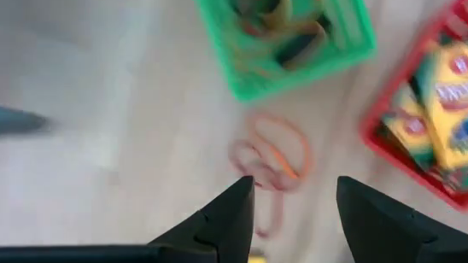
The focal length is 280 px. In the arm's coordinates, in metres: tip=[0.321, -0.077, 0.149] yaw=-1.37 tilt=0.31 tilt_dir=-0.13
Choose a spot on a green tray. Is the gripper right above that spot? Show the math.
Green tray: at (282, 32)
Spot straight below the gripper: (266, 147)
Offset right in the picture: about 0.014 m
Offset up in the picture: about 0.105 m
Picture right, in the arm's axes = (cos(yaw), sin(yaw)) = (cos(-1.37), sin(-1.37)) = (0.199, -0.980)
Picture up, in the arm's axes = (-sin(yaw), cos(yaw)) = (0.980, 0.199)
Move = offset right * picture right + offset up * picture up = 0.014 * (0.199, -0.980) + 0.105 * (0.980, 0.199) = (0.106, 0.007) m
Goal = tip + move = (0.321, -0.077) + (0.106, 0.007) = (0.427, -0.070) m
Distance to move = sqrt(0.106^2 + 0.007^2) = 0.106 m
Lined up (within 0.02 m)? 0.106 >= 0.02, so no
